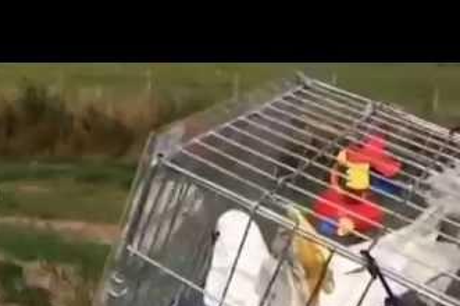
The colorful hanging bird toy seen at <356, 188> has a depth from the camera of 1.98 meters.
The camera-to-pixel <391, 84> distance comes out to 2.35 meters.
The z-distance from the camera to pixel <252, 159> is 2.02 meters.
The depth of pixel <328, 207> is 1.92 meters.
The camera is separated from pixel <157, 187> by 1.88 meters.
